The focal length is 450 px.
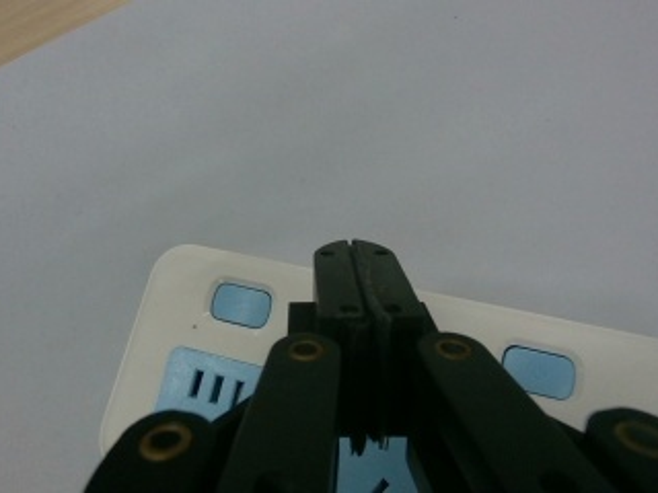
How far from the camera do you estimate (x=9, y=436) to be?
0.158m

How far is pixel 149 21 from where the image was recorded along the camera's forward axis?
0.209 meters

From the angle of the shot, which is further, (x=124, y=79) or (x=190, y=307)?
(x=124, y=79)

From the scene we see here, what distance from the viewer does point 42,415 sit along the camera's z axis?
0.159 meters

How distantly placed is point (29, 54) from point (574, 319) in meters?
0.265

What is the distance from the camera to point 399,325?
0.254 feet

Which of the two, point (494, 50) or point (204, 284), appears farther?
point (494, 50)

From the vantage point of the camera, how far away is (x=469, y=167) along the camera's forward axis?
0.559 feet

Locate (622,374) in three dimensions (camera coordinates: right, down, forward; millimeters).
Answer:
(76, 33, 117)

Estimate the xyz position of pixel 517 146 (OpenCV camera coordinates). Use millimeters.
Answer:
(71, -38, 171)

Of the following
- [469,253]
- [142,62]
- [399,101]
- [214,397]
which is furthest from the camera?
[142,62]

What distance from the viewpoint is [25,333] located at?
0.554 ft

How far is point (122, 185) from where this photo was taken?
0.184 m

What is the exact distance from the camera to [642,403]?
0.115m

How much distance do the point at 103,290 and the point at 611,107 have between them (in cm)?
20.7

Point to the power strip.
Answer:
[473,325]

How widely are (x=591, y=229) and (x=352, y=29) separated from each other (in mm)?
126

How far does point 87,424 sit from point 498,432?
15.4 centimetres
